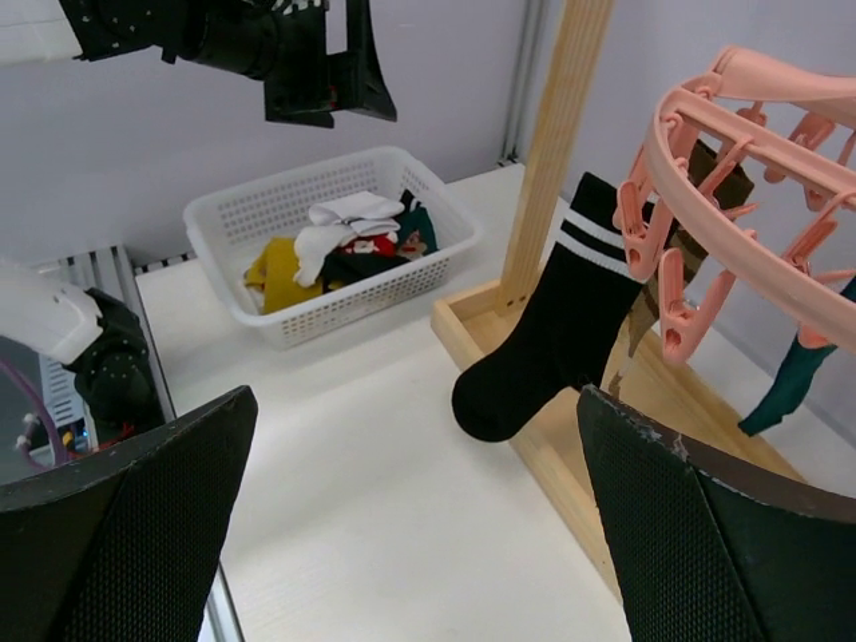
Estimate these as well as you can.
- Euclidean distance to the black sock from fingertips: 0.296 m
